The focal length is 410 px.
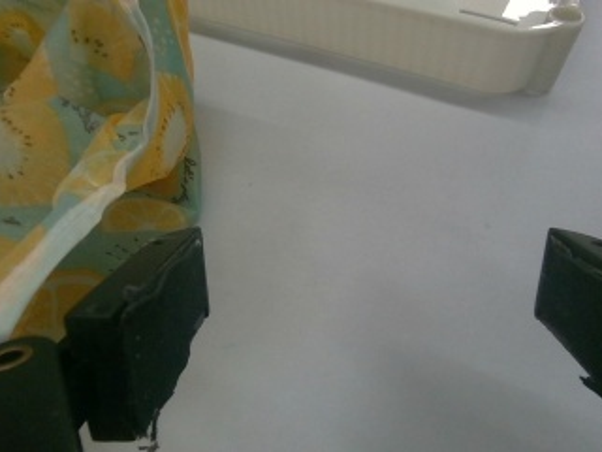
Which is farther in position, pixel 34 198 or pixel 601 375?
pixel 34 198

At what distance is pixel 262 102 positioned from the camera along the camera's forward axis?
0.221 metres

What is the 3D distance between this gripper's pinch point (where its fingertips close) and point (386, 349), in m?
0.052

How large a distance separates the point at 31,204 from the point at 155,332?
96mm

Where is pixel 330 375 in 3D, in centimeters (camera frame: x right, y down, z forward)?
(1.0, 5.2, 14.2)

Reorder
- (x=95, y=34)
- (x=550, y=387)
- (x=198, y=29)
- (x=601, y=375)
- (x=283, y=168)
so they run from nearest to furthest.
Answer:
(x=601, y=375) → (x=550, y=387) → (x=95, y=34) → (x=283, y=168) → (x=198, y=29)

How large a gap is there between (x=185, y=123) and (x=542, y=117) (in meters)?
0.171

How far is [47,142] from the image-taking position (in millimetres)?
152

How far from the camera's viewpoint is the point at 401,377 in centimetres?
13.9

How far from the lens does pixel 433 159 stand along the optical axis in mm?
189

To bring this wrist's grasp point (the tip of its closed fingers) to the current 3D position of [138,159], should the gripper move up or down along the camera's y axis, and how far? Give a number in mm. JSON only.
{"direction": "up", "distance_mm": 26}

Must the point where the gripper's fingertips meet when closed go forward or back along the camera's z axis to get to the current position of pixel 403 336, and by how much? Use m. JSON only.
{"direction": "forward", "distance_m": 0.035}

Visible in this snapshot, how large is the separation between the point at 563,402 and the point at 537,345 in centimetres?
1.9

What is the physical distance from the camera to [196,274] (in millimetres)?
91

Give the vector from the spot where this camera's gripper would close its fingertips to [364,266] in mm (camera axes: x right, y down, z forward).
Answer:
(7, 10, 52)

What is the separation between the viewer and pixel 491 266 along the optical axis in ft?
0.517

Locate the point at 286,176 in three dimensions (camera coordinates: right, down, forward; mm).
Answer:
(-6, -23, 192)

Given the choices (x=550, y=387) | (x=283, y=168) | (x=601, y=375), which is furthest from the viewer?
(x=283, y=168)

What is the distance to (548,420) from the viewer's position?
0.127 meters

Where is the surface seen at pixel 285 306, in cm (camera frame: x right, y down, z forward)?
(-0.6, 3.1, 15.8)

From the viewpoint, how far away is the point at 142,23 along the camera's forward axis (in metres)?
0.126

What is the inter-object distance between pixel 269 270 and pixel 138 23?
0.096 meters

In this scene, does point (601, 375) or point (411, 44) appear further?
point (411, 44)

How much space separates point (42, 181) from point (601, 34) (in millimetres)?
297

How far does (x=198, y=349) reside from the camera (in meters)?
0.153

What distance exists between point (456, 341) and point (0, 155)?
16.7 cm

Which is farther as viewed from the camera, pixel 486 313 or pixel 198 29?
pixel 198 29
